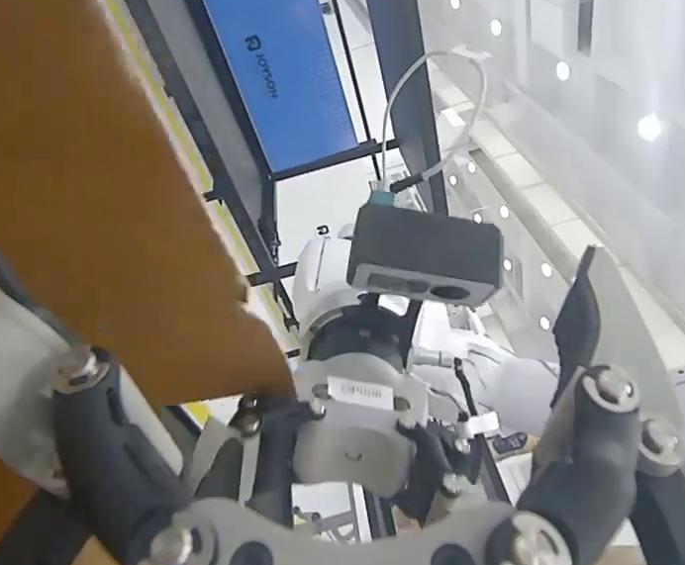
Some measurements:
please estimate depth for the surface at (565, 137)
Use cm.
558.2 cm
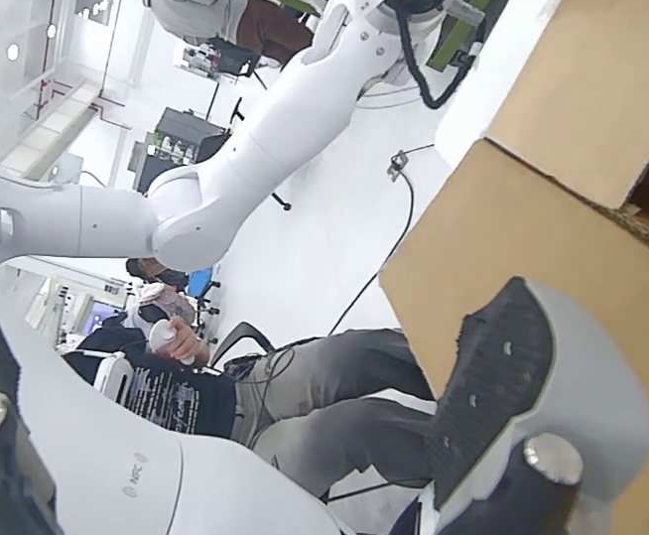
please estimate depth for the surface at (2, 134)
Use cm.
542.6 cm
